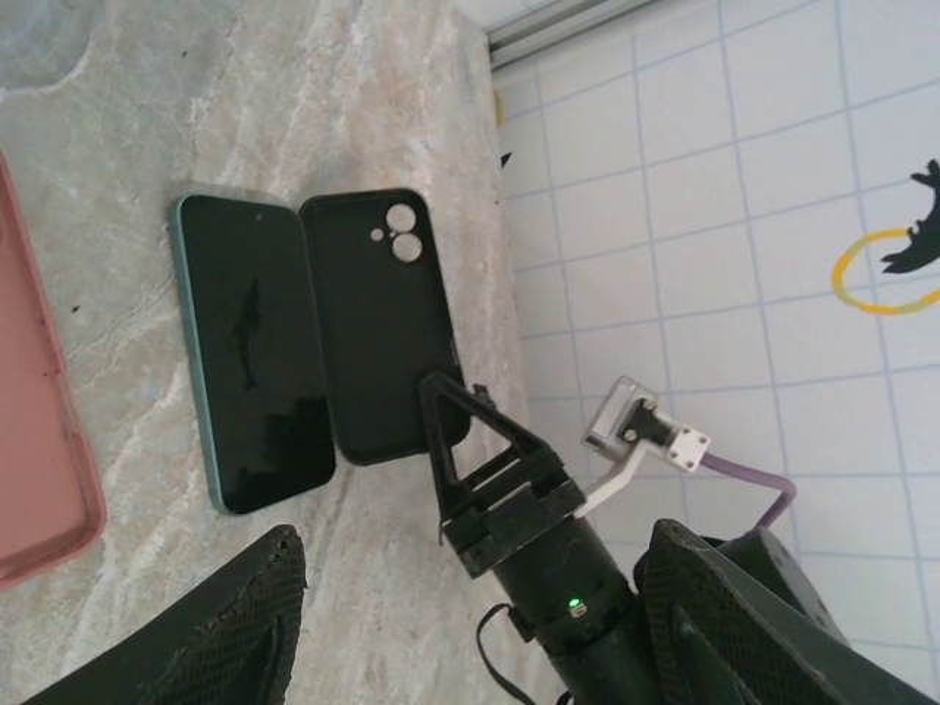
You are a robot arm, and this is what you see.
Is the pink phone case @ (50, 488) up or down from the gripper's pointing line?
down
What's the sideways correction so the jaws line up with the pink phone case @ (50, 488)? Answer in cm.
15.0 left
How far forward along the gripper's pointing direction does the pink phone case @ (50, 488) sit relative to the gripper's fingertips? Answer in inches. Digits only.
3.4
